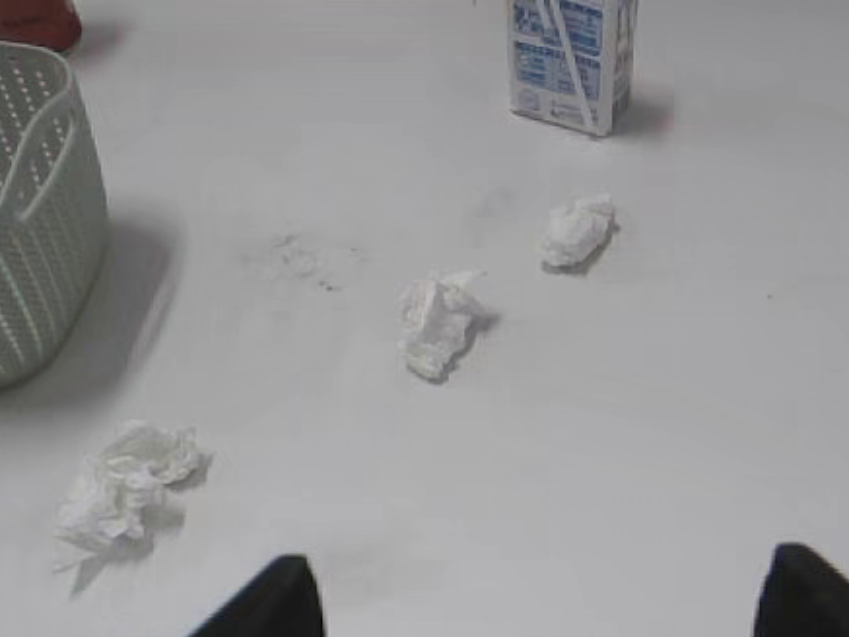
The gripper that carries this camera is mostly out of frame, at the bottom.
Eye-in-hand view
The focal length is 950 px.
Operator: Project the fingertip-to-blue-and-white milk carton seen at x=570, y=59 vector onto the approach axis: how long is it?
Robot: 16.7 inches
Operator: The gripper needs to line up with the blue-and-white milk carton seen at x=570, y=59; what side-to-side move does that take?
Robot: 0.8 inches to the right
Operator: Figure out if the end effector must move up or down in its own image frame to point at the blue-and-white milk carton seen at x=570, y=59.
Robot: Up
